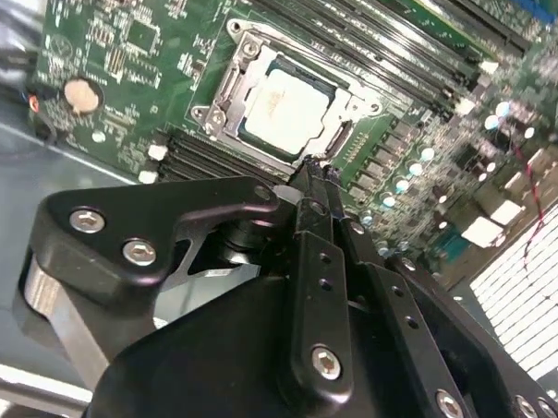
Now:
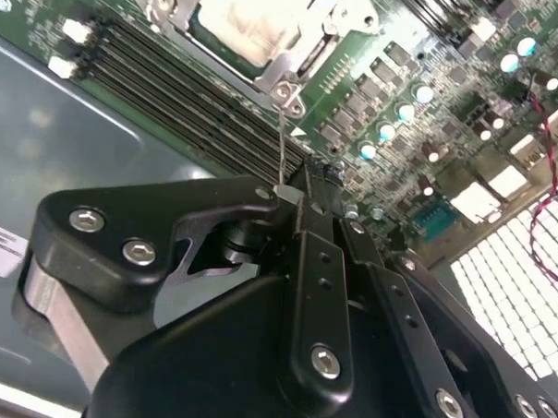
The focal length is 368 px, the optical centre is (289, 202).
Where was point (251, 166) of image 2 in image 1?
hidden
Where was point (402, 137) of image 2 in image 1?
[415, 185]
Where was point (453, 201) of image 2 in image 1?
[464, 230]
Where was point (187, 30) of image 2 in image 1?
[236, 136]
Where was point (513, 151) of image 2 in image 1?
[507, 186]
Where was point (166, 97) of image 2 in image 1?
hidden
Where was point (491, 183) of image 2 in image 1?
[491, 215]
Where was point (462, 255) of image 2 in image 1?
[479, 274]
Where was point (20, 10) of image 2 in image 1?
[112, 139]
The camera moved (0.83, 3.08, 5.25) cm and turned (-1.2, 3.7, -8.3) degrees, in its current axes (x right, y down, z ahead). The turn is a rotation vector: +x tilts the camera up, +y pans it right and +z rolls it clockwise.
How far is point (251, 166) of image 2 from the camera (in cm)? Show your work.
In image 1: hidden, so can't triangulate
Depth: about 21.7 cm
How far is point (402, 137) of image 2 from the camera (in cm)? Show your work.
In image 1: (415, 185)
Lens distortion: small
With the camera's turn undone = (415, 185) rotated by (1.2, -3.7, 8.3) degrees = (391, 194)
Disparity in y = 194 - 137 = 57 px
Pixels from centre = 194 - 202 = -8 px
Depth = (focal length * move down - pixels from centre * move ahead) / disparity = (368 * 3.08 - (-8) * 5.25) / 57 = (1133.44 - (-42)) / 57 = 1175.44 / 57 = 20.6 cm
